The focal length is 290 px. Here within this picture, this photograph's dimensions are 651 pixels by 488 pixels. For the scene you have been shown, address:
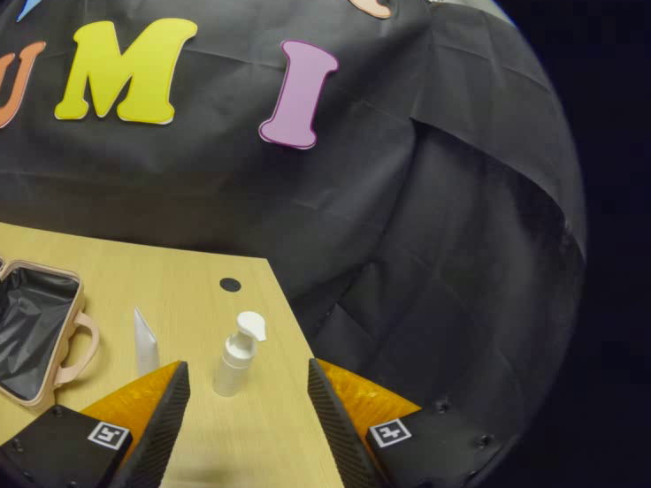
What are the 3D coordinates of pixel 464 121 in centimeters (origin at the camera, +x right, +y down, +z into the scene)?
(45.8, -41.7, 75.0)

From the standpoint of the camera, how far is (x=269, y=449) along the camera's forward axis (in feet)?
1.152

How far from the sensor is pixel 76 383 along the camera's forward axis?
28.1cm

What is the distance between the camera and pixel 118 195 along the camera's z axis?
0.596 m

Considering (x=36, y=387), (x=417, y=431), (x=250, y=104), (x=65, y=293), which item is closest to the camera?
(x=417, y=431)

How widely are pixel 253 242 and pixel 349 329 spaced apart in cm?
59.4

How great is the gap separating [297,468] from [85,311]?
0.530 meters

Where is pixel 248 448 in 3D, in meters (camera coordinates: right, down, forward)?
(-0.093, 0.364, 0.336)

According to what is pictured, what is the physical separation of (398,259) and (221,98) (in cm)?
79.0

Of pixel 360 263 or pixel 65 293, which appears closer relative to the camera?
pixel 65 293

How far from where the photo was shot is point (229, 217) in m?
0.773

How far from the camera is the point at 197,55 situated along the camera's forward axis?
0.508 meters

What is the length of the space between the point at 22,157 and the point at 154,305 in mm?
594

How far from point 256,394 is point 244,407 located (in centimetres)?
4.1

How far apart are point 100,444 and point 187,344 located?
19.84 inches

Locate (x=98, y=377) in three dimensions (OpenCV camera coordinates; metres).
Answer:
(-0.355, 0.252, 0.318)

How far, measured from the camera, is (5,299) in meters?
0.289

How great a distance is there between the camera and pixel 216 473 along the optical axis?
0.270 m

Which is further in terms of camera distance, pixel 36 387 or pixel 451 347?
pixel 451 347

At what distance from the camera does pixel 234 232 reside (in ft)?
2.643

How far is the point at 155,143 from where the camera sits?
22.80 inches

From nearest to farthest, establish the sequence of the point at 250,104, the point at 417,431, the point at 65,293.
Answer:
1. the point at 417,431
2. the point at 65,293
3. the point at 250,104

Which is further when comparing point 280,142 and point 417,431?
point 280,142
